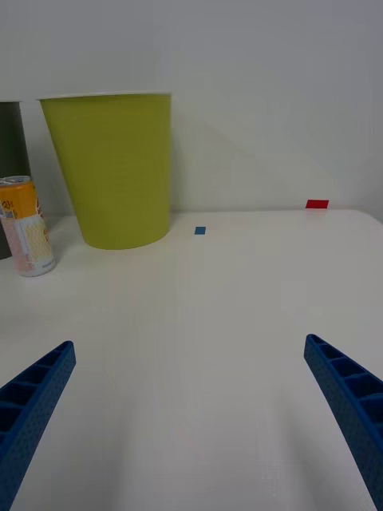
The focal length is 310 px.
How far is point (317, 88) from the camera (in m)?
0.55
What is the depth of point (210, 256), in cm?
47.6
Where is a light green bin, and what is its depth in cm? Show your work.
Location: (111, 167)
Edges: (105, 95), (110, 249)
Size in pixels = √((110 - 105)² + (249 - 95)²) = 154 px
Real size ≈ 22.7 cm
Distance = focal length × real size / size in pixels = 310 × 22.7 / 154 = 45.7 cm
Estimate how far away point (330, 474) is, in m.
0.20
